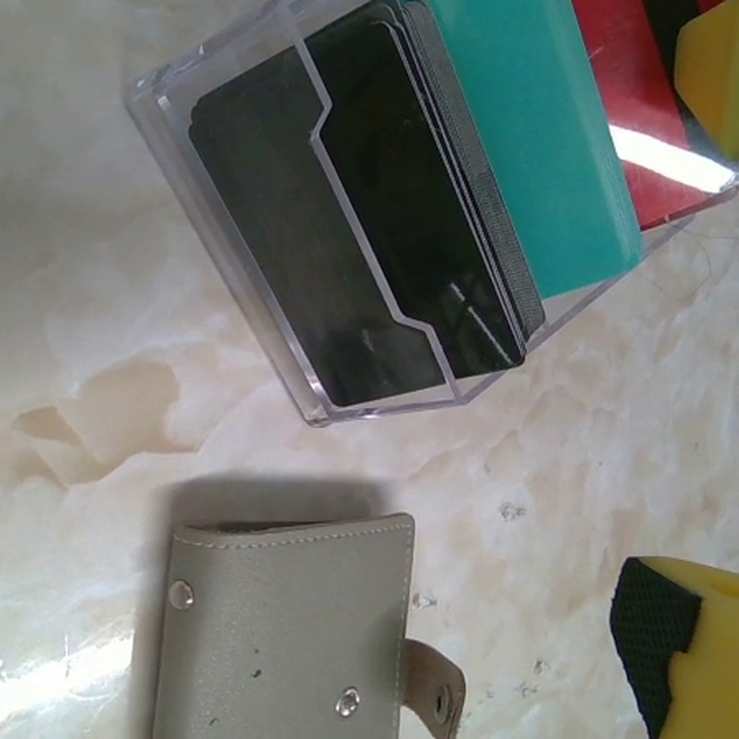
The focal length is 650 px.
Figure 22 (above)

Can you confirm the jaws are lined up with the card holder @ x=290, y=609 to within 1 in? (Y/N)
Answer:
N.
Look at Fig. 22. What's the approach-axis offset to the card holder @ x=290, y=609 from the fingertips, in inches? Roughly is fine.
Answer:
2
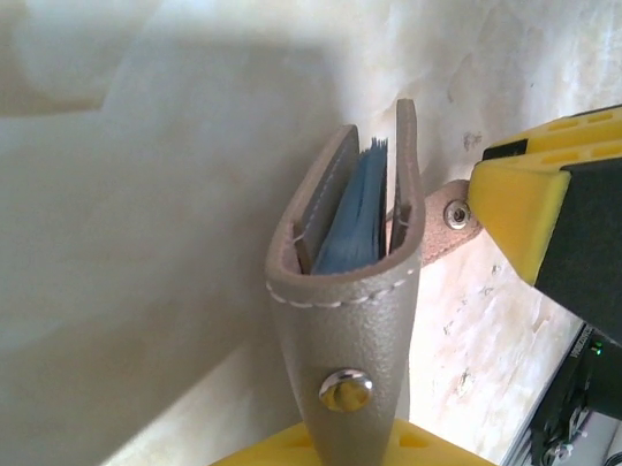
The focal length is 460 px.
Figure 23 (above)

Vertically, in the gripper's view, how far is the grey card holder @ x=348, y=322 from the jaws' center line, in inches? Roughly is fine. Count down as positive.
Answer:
-2
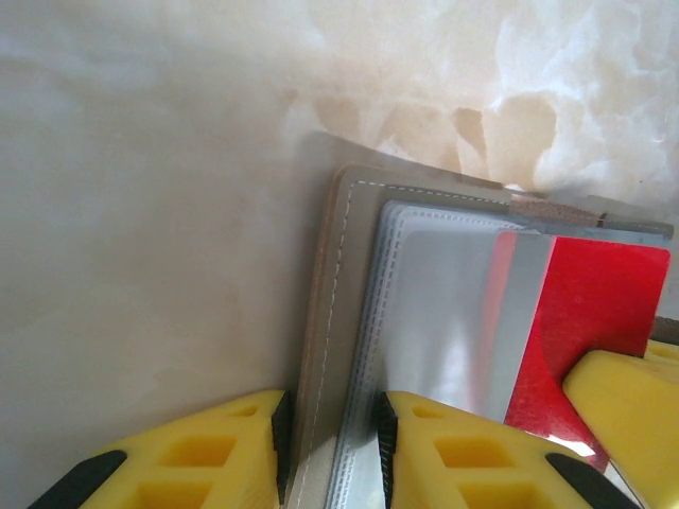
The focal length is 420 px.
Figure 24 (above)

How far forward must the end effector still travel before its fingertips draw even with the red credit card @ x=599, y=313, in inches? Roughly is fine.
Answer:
1
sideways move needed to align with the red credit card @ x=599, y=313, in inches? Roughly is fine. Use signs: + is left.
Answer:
-3
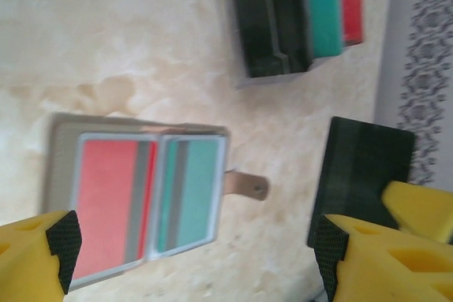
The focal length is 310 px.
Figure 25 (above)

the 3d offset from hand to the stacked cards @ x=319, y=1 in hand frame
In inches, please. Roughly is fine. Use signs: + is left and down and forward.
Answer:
(-4, -2, +8)
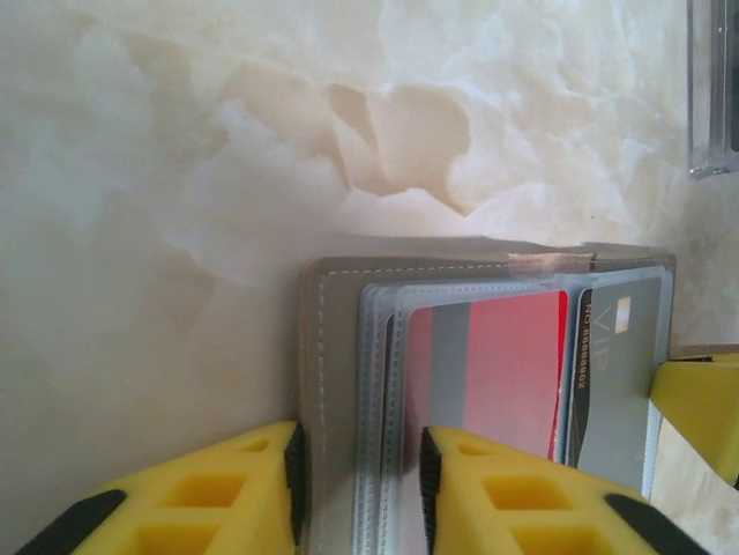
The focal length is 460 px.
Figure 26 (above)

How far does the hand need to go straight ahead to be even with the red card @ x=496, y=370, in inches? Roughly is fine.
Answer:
1
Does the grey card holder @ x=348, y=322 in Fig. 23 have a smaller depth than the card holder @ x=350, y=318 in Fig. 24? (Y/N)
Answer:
Y.
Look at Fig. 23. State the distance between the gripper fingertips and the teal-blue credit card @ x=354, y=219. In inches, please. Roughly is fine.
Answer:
2
